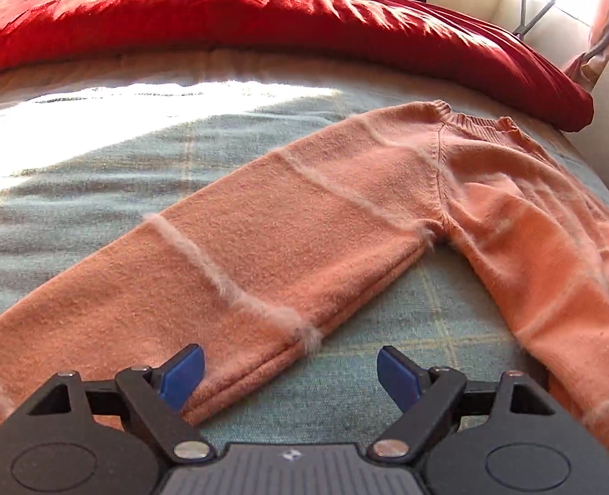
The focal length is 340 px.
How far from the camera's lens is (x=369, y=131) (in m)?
0.314

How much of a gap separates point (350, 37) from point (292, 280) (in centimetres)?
43.5

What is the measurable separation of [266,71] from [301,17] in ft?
0.382

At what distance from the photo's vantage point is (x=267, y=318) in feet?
0.536

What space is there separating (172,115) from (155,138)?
1.76 inches

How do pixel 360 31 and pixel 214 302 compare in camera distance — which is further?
pixel 360 31

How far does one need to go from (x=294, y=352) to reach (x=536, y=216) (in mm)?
222

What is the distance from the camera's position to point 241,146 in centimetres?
27.2

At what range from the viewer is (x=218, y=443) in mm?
127

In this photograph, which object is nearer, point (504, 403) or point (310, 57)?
point (504, 403)

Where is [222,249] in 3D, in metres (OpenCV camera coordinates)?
(-0.047, 0.001, 0.188)

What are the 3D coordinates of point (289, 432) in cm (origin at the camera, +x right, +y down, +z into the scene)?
(-0.6, 8.3, 13.7)

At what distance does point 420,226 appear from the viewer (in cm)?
22.5

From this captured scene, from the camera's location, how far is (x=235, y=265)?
0.182 m

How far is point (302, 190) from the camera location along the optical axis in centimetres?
24.0

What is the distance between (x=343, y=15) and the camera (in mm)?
423

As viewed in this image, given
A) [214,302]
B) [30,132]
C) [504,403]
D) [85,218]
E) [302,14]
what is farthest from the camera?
[302,14]

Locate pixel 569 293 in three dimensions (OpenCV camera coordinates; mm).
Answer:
(173, 26, 169)

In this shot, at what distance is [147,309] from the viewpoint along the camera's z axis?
15.4cm

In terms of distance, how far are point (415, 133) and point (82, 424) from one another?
37.2 centimetres

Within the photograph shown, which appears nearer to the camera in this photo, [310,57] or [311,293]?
[311,293]

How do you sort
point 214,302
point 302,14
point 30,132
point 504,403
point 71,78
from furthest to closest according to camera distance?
point 302,14 > point 71,78 > point 30,132 > point 214,302 > point 504,403

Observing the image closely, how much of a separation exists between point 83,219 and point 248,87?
24.7 cm
